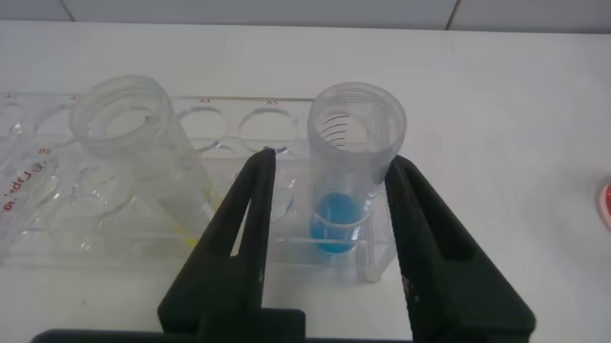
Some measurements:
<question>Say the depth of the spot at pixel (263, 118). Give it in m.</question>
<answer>~0.258 meters</answer>
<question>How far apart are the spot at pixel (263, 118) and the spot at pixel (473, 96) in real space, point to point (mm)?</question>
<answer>~184 millimeters</answer>
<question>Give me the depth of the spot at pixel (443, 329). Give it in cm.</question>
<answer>~7.4 centimeters</answer>
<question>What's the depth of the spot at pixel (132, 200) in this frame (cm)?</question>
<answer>~20.6 centimeters</answer>
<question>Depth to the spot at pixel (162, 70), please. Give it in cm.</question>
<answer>~28.8 centimeters</answer>
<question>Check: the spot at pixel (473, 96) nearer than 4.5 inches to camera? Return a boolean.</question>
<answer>false</answer>
